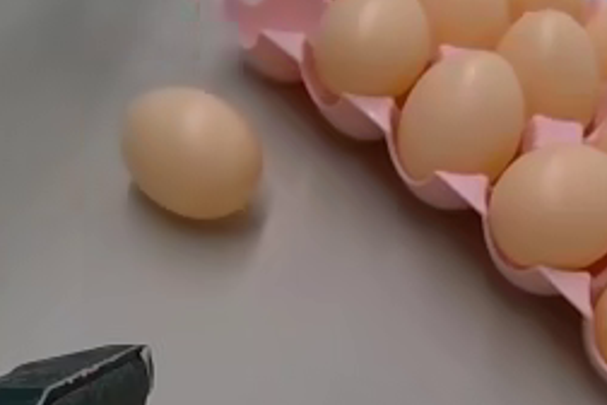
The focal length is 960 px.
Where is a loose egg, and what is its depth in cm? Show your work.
Location: (193, 150)
Edges: (124, 155), (261, 155)
Apparent size = 261 - 124 = 137 px
Real size: about 4.2 cm
Distance = focal length * real size / apparent size = 960 * 4.2 / 137 = 29.4 cm
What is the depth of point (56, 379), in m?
0.082
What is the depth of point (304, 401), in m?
0.272
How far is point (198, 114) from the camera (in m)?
0.294
